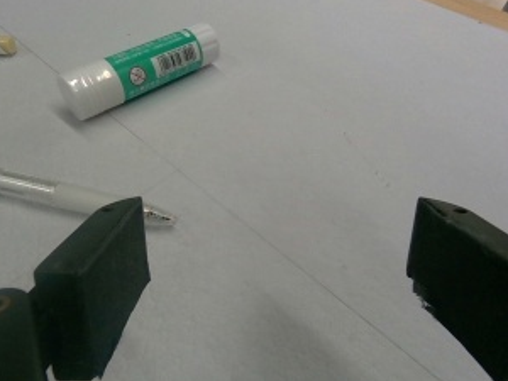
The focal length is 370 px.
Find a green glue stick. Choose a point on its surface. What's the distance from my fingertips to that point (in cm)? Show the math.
Where the fingertips would meet: pixel (273, 227), depth ≈ 11.2 cm
Green glue stick: pixel (119, 77), depth ≈ 19.7 cm
Ahead = object depth - fingertip depth = 19.7 - 11.2 = 8.5 cm
Right of the fingertips ≈ -7.6 cm
Down from the fingertips ≈ -7.5 cm
Total distance = √(ahead² + right² + down²) = √(8.5² + (-7.6)² + (-7.5)²) = 13.6 cm
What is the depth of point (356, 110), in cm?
22.5
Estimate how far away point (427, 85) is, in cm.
24.8
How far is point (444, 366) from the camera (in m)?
0.137
